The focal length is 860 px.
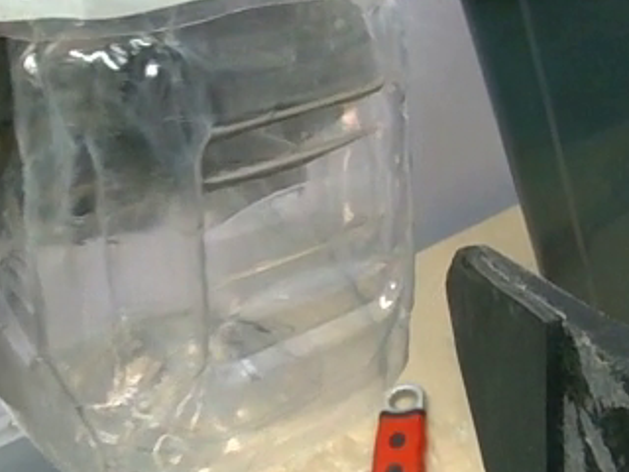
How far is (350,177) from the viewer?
0.128 m

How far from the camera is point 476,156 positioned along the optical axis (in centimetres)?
75.8

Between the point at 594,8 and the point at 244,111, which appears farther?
the point at 594,8

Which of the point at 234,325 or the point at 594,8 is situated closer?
the point at 234,325

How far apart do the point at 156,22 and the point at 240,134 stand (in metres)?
0.019

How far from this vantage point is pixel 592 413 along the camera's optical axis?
10.0 centimetres

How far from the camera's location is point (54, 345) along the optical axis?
0.117 metres

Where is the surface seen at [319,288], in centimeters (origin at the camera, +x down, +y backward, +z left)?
(0.8, -12.8, 0.0)

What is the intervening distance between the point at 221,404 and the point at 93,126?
4.4cm

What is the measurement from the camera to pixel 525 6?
0.347 meters

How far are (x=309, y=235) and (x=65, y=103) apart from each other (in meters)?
0.040

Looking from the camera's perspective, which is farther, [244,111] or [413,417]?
[413,417]

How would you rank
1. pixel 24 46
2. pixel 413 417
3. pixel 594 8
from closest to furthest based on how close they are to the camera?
pixel 24 46 < pixel 594 8 < pixel 413 417

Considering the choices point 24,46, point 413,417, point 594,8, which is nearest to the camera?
point 24,46

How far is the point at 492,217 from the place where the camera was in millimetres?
792

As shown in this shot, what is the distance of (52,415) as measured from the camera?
0.122m

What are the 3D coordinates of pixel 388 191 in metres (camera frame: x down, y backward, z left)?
(-0.007, -0.136, -0.011)

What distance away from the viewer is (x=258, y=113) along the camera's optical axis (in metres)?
0.115

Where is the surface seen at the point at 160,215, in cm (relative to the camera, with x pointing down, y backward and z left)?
(-0.3, -11.4, 2.1)

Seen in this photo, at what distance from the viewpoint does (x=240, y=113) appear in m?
0.114

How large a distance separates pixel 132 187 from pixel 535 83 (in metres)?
0.285

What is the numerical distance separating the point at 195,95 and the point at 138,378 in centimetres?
4.0
